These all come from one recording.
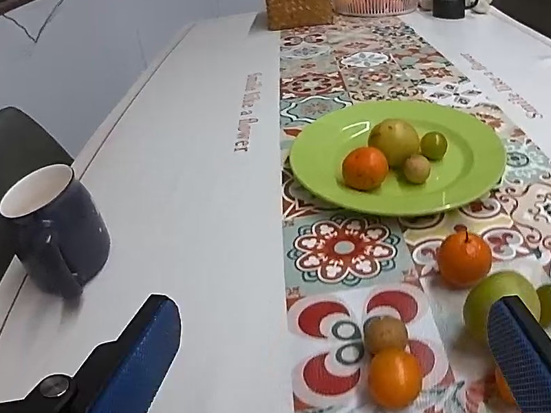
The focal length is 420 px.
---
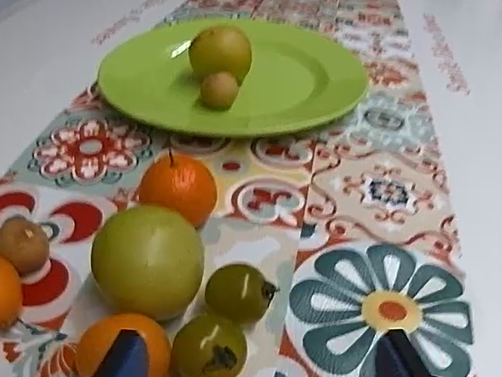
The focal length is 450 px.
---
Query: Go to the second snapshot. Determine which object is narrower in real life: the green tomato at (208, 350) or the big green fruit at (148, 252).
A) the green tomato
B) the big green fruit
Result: A
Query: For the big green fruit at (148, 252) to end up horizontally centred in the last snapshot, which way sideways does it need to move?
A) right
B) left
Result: A
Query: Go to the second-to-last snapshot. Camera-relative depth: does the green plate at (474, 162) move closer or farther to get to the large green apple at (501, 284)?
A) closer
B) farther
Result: A
